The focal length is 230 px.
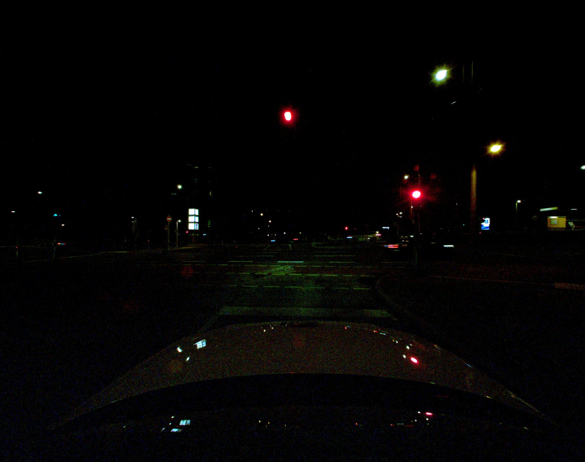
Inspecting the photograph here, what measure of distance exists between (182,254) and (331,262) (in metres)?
14.6

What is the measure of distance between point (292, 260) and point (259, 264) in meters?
2.52

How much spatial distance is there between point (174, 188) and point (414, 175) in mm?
63741

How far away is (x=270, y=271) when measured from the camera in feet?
31.8

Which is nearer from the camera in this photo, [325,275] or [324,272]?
[325,275]

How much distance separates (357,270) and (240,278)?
505 cm

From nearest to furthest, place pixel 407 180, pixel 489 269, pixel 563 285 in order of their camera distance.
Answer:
pixel 563 285
pixel 489 269
pixel 407 180

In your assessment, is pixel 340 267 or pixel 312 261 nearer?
pixel 340 267

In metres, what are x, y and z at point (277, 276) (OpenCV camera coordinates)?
(-0.58, 1.70, 8.72)

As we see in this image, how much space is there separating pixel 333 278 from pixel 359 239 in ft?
83.5

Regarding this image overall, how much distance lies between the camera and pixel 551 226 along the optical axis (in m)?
31.3

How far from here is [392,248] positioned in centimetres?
1444

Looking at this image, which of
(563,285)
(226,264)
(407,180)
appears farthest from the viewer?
(407,180)

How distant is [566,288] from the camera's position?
5.56m

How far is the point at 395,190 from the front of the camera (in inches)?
1968

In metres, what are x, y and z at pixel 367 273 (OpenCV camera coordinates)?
(3.08, 1.73, 9.48)

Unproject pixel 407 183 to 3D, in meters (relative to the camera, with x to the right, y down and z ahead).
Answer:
(24.74, -10.01, 49.44)

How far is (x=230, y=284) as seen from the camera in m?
7.13

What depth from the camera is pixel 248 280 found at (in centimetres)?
779

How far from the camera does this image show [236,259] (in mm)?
14982

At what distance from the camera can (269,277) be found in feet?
28.0

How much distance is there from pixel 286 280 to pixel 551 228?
4297cm

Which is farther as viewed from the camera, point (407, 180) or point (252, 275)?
point (407, 180)
